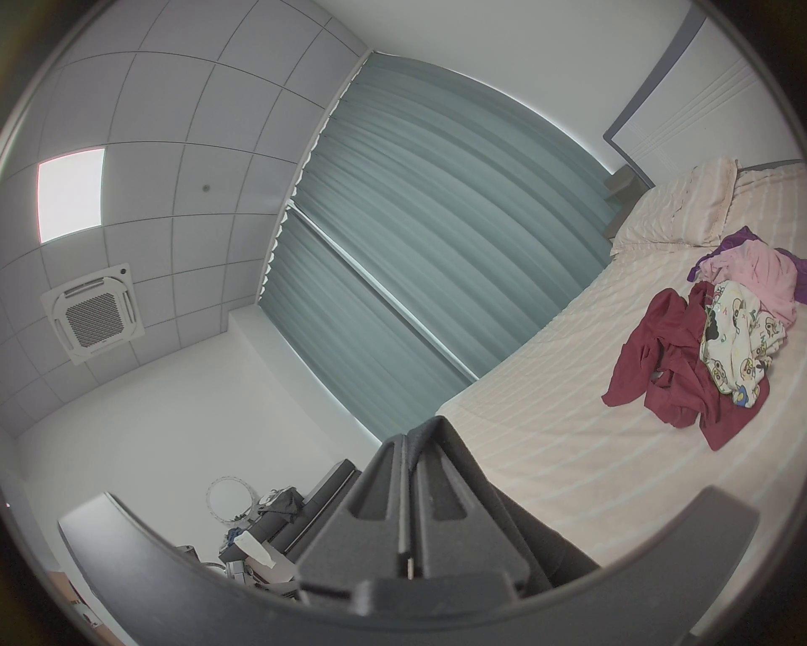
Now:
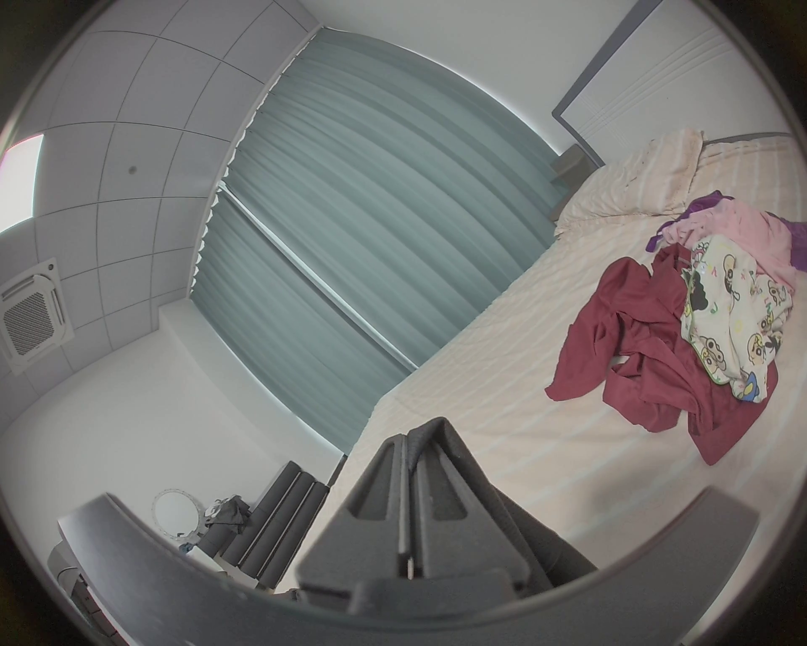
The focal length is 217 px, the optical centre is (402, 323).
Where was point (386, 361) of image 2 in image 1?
[447, 370]
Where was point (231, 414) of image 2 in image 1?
[293, 412]
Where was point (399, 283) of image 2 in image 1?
[463, 298]
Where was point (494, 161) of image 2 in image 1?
[551, 181]
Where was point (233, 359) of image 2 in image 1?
[298, 361]
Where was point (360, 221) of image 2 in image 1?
[426, 239]
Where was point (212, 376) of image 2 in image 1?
[278, 376]
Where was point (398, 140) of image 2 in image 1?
[460, 163]
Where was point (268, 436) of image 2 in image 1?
[327, 434]
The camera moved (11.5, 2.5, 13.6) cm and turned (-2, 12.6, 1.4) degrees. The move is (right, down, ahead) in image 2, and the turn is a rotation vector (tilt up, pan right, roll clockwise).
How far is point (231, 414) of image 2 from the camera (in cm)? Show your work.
Same point in image 1: (293, 412)
Lens distortion: too large to triangulate
Depth ≈ 189.6 cm
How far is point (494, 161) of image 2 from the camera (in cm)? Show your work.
Same point in image 1: (551, 181)
Lens distortion: too large to triangulate
Depth ≈ 112.0 cm
